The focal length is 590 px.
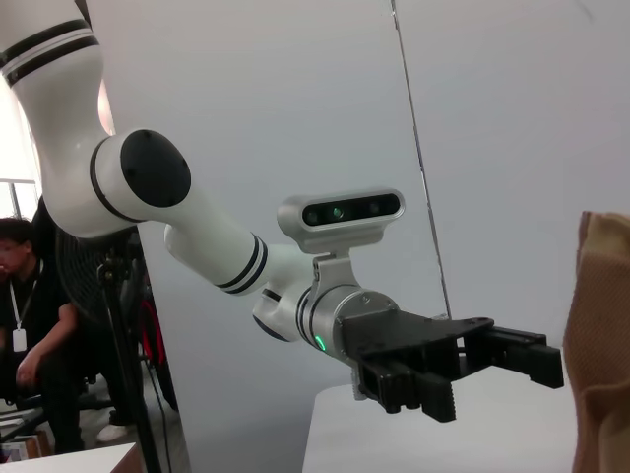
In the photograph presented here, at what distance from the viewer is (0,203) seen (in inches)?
167.14

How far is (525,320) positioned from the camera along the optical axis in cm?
82.4

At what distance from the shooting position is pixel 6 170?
13.858 feet

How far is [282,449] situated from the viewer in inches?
33.80

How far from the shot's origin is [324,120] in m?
0.796

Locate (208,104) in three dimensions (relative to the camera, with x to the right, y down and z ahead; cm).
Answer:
(-15.1, -17.7, 79.9)

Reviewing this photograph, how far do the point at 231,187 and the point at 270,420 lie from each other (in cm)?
33.5

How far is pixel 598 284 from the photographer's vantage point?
241 mm

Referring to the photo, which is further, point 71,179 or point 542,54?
point 542,54

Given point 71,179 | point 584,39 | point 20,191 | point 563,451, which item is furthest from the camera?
point 20,191

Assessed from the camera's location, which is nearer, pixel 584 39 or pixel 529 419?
pixel 529 419

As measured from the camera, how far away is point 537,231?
2.649ft

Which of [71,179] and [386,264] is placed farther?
[386,264]

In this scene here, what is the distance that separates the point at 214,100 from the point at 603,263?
0.643m

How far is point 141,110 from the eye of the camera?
803 millimetres

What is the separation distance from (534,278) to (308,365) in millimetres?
333

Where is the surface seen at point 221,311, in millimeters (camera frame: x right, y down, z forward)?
(-140, 104, 838)

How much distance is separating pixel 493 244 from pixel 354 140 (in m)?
0.236

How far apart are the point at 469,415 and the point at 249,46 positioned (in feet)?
1.747

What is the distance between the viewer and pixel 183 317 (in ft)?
2.765

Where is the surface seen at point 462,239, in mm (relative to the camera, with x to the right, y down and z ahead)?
(191, 3, 812)

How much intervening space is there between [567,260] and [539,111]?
7.98 inches

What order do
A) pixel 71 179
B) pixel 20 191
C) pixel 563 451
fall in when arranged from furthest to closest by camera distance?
pixel 20 191 → pixel 563 451 → pixel 71 179
